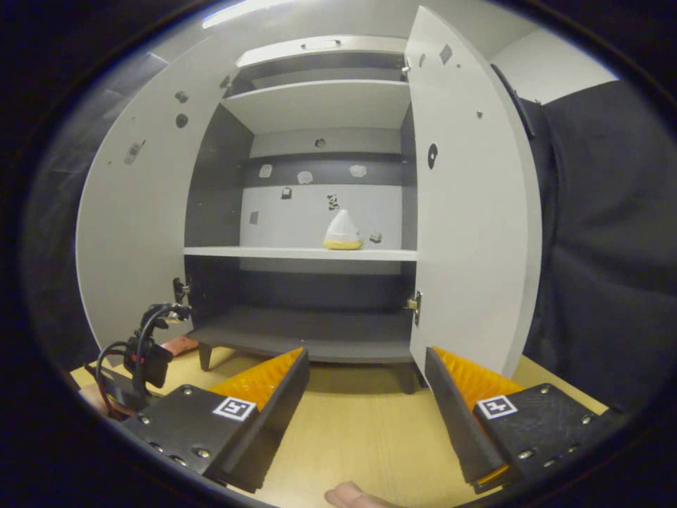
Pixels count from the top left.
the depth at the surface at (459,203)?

0.196m

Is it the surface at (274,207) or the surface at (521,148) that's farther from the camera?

the surface at (274,207)

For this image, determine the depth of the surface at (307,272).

0.650m

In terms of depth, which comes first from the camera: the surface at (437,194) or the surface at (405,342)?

the surface at (437,194)

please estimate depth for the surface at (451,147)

0.201m

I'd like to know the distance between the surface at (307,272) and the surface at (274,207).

0.251m

